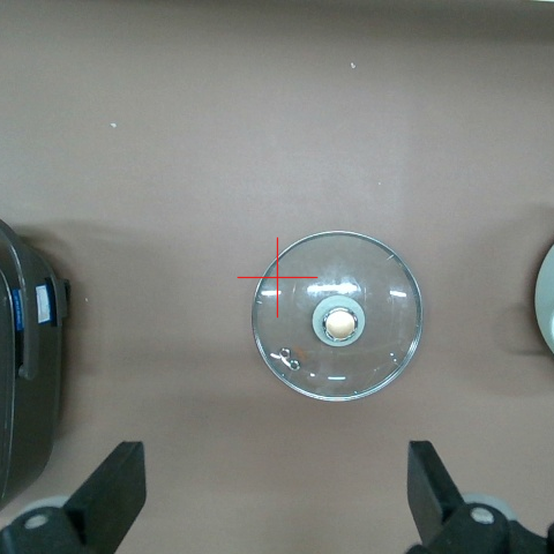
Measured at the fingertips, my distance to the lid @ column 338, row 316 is 440 mm.
